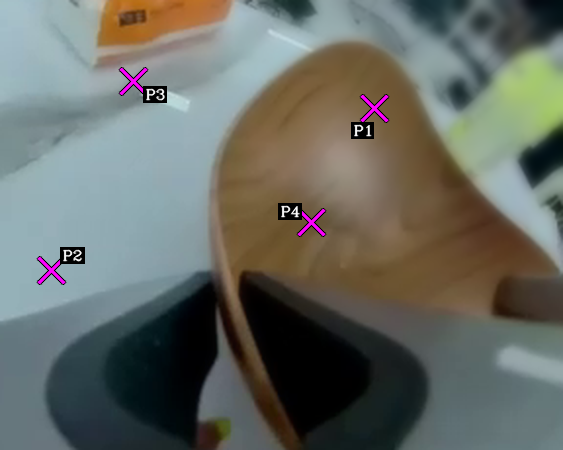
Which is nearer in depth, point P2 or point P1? Point P2 is nearer the lens.
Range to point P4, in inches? 6.5 inches or so.
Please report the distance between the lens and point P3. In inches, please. Looks like 7.5 inches.
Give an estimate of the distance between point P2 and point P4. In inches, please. Close to 5.5 inches.
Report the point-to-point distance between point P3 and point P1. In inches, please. It comes to 7.0 inches.
